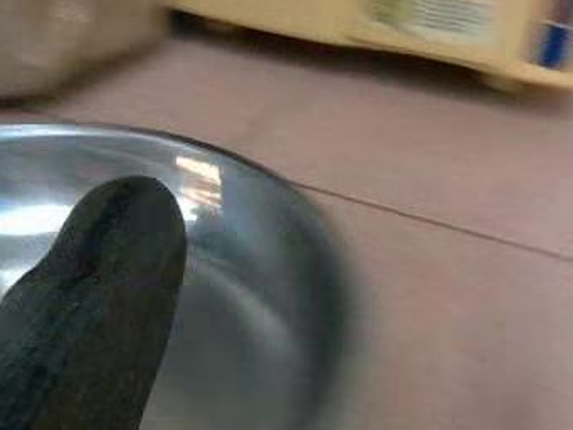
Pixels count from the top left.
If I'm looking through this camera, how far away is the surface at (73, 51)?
Relative to the camera, the surface at (73, 51) sits at a depth of 0.290 metres.
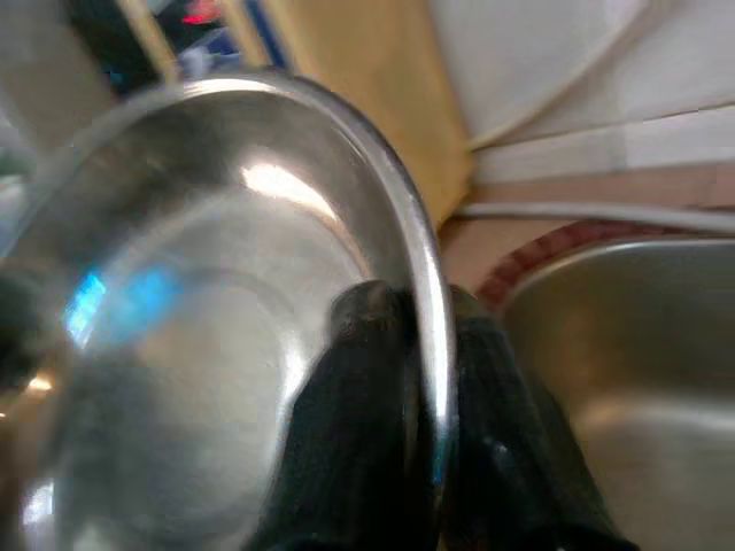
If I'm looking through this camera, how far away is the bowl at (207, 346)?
Relative to the camera, the bowl at (207, 346) sits at a depth of 0.142 metres.
